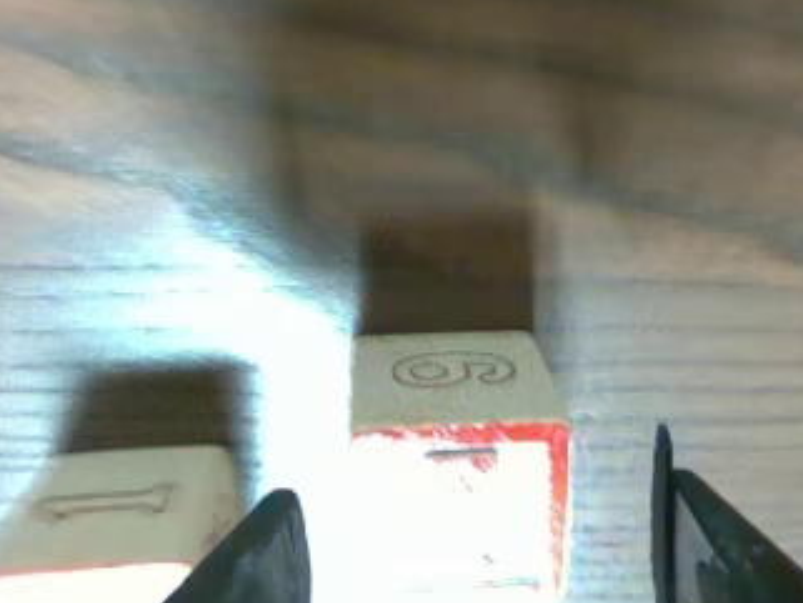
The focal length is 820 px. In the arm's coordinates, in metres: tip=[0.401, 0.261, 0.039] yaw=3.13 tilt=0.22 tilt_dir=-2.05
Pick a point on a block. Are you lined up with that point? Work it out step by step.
Block: at (459, 466)
Going straight down, the gripper lands at: (455, 511)
Offset right in the image ~ 0.001 m
Offset up in the image ~ 0.006 m
Image right, in the arm's axes = (cos(yaw), sin(yaw)) = (cos(3.13), sin(3.13)) = (-1.000, 0.012)
Image up, in the arm's axes = (-sin(yaw), cos(yaw)) = (-0.012, -1.000)
Move = offset right * image right + offset up * image up = 0.001 * (-1.000, 0.012) + 0.006 * (-0.012, -1.000) = (-0.001, -0.006) m
Goal = tip + move = (0.401, 0.261) + (-0.001, -0.006) = (0.400, 0.255) m
Distance to move = sqrt((-0.001)**2 + (-0.006)**2) = 0.006 m
Lined up (within 0.02 m)? 0.006 < 0.02, so yes
